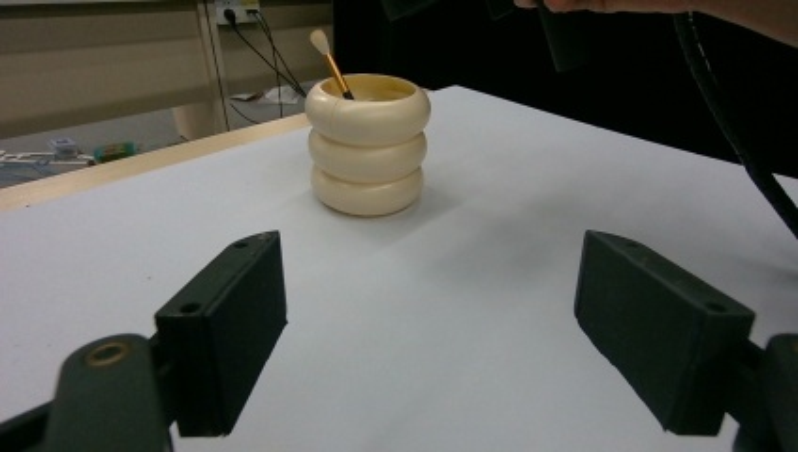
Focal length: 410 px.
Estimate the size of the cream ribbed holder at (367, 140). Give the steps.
Physical span ≈ 12.9 cm
Edges: (367, 74), (367, 215)
Span in pixels = 215 − 74 = 141 px
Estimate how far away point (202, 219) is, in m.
0.339
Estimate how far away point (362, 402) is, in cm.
21.1
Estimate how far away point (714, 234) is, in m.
0.362
